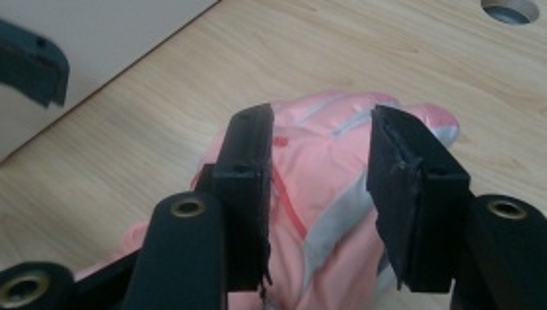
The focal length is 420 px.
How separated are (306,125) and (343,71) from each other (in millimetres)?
145

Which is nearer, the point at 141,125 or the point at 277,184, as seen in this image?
the point at 277,184

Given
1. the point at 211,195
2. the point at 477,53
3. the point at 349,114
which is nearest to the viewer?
the point at 211,195

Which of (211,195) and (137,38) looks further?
(137,38)

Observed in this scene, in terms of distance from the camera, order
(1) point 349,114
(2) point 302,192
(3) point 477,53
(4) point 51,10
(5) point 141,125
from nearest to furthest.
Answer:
(2) point 302,192 < (1) point 349,114 < (4) point 51,10 < (5) point 141,125 < (3) point 477,53

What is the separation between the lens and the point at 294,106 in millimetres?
216

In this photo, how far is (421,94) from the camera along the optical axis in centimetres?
31.1

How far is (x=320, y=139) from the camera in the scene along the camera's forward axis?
0.610 feet

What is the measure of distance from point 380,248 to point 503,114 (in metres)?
0.180

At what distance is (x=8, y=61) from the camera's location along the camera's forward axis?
13.5cm

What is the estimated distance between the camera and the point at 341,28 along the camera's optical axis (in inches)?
14.07

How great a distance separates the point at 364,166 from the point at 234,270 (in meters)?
0.103

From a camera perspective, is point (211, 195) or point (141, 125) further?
point (141, 125)

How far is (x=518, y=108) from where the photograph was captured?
300 millimetres

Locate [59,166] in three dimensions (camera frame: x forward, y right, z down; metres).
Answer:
(0.286, -0.143, 0.007)

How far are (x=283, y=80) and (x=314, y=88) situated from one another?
0.082ft

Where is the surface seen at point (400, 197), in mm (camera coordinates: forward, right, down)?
(83, 25, 8)

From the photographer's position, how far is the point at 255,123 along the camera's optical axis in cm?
9.4

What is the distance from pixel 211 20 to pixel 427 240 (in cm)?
33.1

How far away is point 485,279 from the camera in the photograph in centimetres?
6.3

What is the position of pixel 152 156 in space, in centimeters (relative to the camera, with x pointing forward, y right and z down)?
(28.8, -8.1, 0.1)

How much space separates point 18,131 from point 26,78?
172 millimetres

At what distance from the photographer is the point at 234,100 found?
0.314 metres
